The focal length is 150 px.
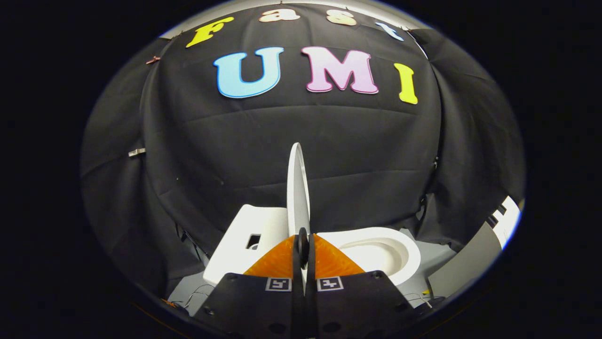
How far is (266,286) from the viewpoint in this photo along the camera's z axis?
0.190 ft

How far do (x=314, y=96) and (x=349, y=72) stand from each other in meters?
0.23

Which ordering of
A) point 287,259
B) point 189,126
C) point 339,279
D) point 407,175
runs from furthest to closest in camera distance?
point 407,175
point 189,126
point 287,259
point 339,279

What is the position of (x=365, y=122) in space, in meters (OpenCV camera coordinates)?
(0.284, -0.288, 0.646)

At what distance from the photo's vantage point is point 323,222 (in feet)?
2.71

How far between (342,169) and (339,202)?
208 mm

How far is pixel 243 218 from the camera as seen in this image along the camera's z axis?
451 mm

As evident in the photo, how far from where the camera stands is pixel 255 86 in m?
0.51

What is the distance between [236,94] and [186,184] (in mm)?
540

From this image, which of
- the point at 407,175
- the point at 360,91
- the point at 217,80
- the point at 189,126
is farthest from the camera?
the point at 407,175

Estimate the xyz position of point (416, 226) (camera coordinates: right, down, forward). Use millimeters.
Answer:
(974, 503, 1008)

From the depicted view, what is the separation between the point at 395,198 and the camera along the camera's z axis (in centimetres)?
86.3

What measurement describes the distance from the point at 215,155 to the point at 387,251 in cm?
90.1

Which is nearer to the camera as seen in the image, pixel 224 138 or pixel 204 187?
pixel 224 138

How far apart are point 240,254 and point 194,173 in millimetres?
518

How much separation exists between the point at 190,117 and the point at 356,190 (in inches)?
36.00

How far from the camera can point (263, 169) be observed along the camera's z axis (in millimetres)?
655

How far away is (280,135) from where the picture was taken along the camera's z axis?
2.008 ft

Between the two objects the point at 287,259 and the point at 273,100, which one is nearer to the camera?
the point at 287,259

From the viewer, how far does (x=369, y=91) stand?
1.916 feet

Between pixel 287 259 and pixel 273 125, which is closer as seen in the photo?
pixel 287 259

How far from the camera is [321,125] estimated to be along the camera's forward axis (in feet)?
2.05

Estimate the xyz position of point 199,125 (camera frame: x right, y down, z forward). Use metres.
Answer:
(-0.452, -0.245, 0.519)
